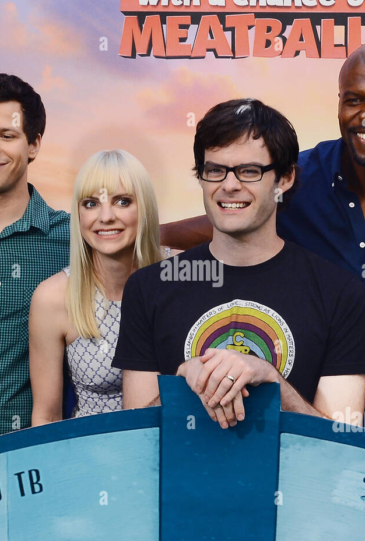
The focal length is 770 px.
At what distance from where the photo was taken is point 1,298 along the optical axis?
255 centimetres

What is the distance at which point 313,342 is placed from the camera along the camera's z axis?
1.98 m

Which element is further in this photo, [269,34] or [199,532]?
[269,34]

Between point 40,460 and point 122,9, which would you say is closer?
point 40,460

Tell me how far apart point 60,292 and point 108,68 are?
876 millimetres

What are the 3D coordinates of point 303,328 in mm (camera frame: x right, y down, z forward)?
(313, 149, 1996)

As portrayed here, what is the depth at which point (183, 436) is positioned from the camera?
1.59 meters

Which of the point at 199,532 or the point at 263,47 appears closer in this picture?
the point at 199,532

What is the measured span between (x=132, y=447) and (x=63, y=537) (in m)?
0.25

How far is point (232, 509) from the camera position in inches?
63.0

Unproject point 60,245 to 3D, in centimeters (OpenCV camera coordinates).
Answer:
(-42, -9, 265)

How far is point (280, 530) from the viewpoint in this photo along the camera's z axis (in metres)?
1.60

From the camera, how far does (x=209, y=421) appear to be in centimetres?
158

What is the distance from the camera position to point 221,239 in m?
2.12

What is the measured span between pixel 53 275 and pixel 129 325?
554 mm

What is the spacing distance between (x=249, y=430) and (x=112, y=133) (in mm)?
1533

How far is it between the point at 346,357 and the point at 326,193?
80 centimetres

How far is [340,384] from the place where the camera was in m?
1.96

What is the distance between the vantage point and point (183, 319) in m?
2.05

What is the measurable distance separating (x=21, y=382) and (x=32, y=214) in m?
0.57

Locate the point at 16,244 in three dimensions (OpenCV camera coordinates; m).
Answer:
(-0.55, -0.09, 2.60)
